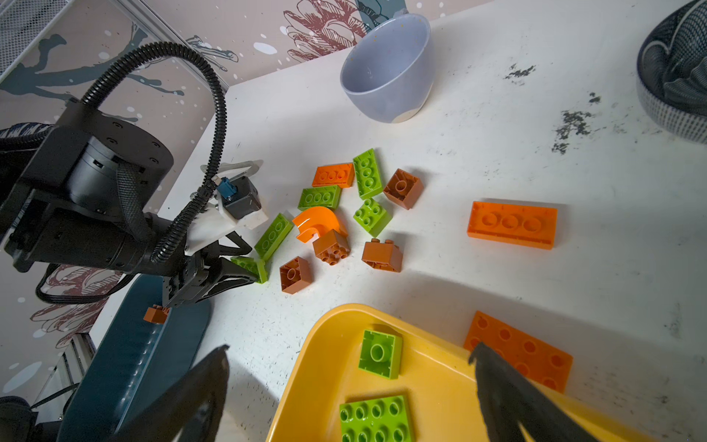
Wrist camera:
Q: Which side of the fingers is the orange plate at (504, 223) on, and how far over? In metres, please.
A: 0.137 m to the right
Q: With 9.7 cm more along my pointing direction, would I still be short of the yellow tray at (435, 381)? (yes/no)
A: no
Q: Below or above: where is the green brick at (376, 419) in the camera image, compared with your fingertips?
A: below
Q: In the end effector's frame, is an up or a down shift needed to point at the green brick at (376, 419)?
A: down
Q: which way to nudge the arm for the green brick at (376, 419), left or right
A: right
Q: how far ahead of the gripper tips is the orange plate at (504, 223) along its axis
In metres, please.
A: 0.132 m
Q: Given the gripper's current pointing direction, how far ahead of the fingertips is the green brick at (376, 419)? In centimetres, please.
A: 5.1 cm
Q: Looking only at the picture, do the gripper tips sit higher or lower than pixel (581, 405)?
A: higher
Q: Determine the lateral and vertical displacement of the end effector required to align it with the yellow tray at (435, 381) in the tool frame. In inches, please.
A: 2.8 in to the right, 4.7 in down
